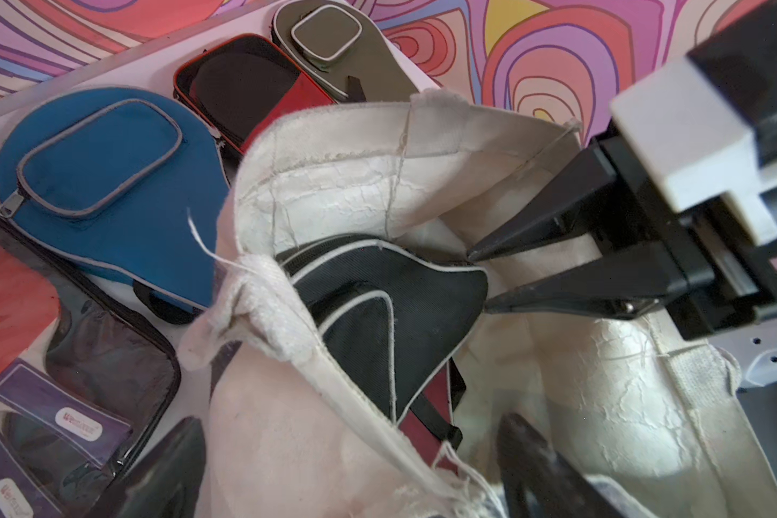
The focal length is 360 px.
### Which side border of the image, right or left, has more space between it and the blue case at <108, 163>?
right

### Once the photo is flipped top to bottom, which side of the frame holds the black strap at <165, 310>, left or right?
left

